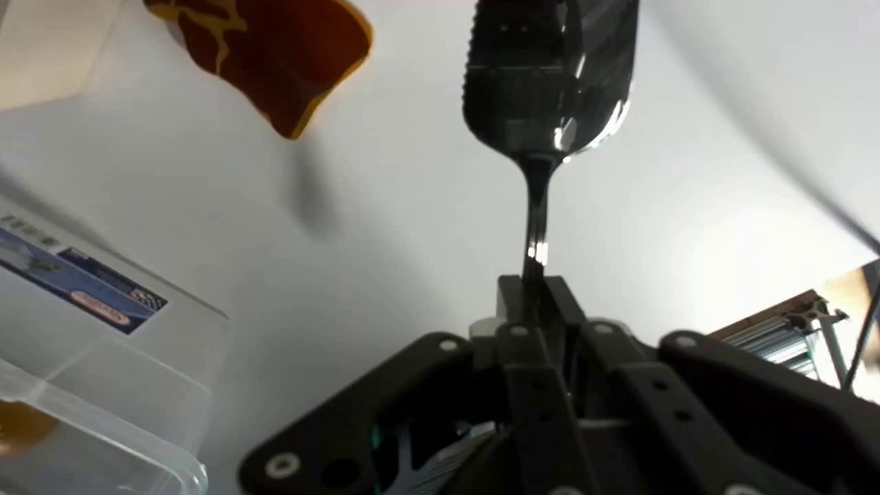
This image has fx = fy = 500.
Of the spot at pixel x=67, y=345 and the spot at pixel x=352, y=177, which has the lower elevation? spot at pixel x=352, y=177
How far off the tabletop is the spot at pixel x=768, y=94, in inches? 0.0
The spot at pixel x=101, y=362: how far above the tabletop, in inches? 3.0
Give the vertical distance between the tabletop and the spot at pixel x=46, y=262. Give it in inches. 1.3
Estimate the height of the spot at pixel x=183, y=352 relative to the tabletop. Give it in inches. 1.8
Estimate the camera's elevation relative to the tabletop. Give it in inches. 9.6
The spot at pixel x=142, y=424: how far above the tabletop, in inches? 3.8
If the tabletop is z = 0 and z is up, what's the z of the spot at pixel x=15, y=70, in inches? 1.8
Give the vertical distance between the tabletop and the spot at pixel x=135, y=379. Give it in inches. 3.0
